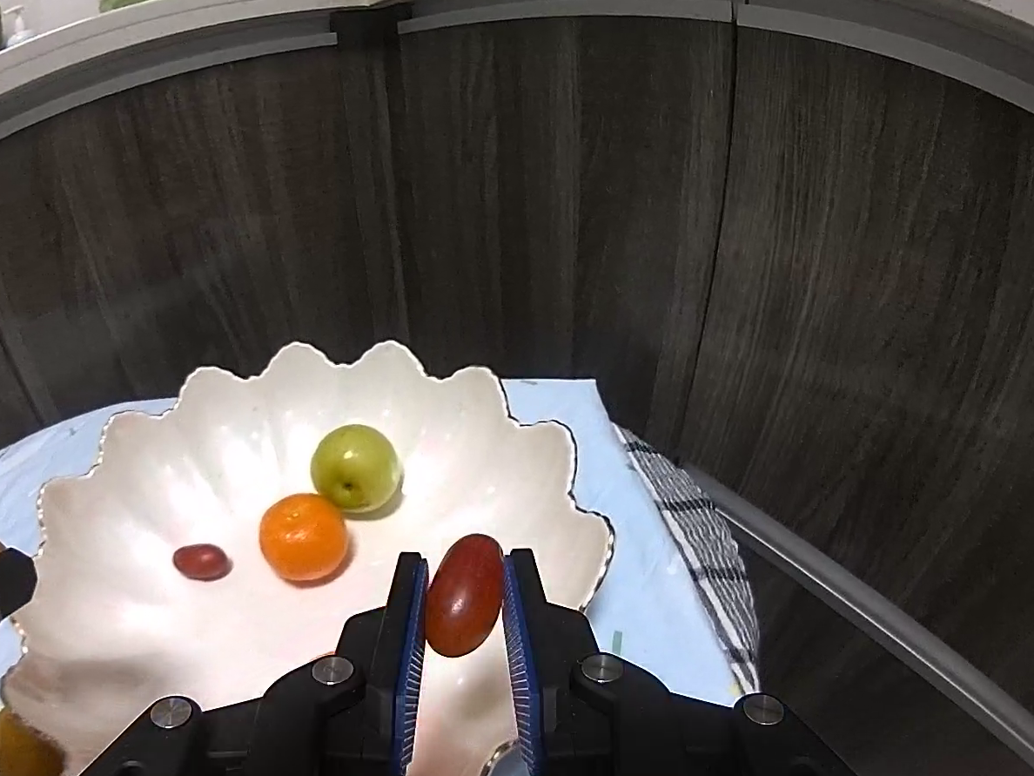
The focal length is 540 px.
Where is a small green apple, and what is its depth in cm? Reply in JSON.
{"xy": [356, 468], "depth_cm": 26.9}
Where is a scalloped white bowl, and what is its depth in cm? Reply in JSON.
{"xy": [118, 633], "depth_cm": 21.9}
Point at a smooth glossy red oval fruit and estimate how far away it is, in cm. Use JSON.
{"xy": [462, 597], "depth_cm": 10.9}
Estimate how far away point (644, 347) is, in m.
0.370
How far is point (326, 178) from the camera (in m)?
0.501
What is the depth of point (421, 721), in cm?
19.6
